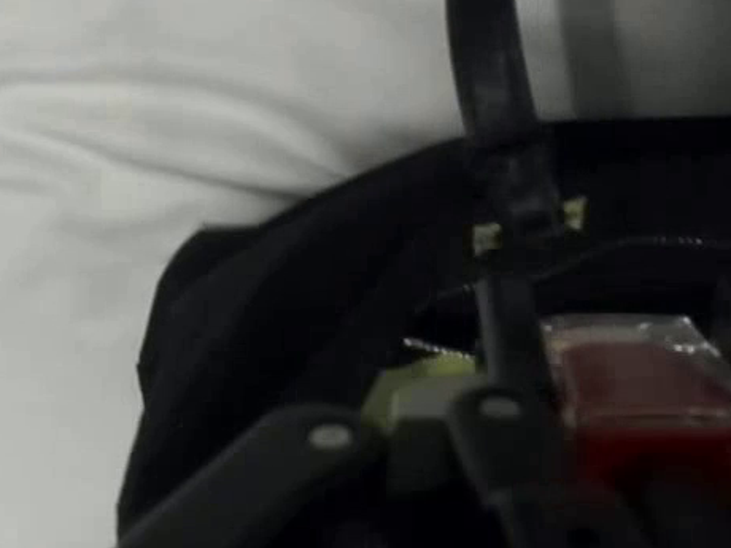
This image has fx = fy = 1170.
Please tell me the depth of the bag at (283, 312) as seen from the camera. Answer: 12.3 inches
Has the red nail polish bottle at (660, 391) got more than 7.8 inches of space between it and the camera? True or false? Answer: false
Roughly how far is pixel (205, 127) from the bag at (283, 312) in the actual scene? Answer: 3.9 inches
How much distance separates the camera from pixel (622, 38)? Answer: 13.3 inches
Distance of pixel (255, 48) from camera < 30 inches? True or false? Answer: true
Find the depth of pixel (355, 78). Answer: 14.4 inches
